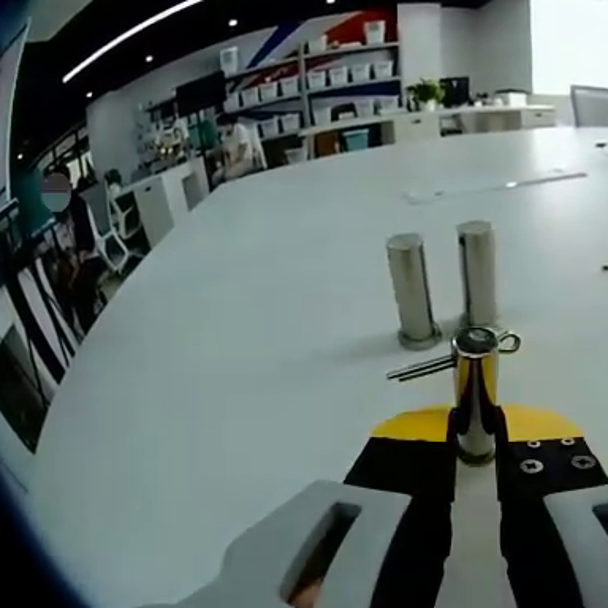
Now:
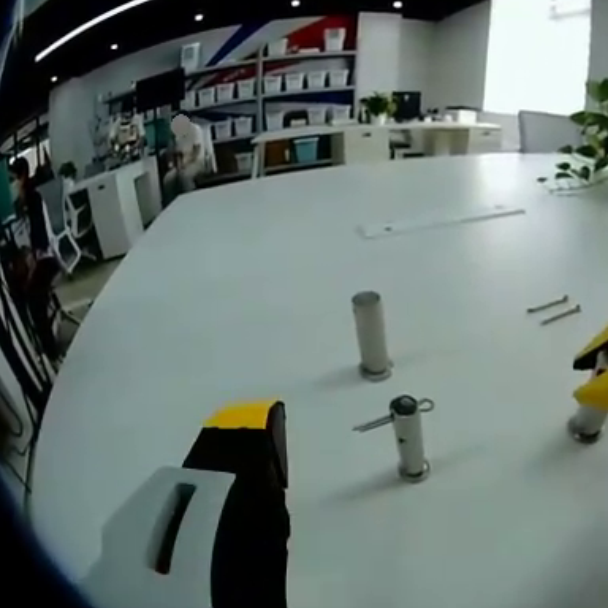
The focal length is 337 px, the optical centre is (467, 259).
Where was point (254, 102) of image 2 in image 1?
[299, 98]
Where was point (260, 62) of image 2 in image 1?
[302, 60]
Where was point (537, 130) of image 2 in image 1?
[591, 108]
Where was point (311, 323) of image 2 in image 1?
[346, 289]
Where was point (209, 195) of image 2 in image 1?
[252, 179]
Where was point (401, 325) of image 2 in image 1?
[452, 287]
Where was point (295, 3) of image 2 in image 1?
[330, 0]
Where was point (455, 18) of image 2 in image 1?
[494, 2]
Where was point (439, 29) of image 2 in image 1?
[479, 15]
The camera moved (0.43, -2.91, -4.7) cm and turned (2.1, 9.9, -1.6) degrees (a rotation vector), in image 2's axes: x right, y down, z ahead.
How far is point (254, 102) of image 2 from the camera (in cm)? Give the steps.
Same point in image 1: (299, 98)
Lens distortion: too large to triangulate
Depth by eye: about 376.7 cm
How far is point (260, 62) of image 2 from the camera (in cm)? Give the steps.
Same point in image 1: (302, 60)
Lens distortion: too large to triangulate
Depth by eye: about 355.4 cm
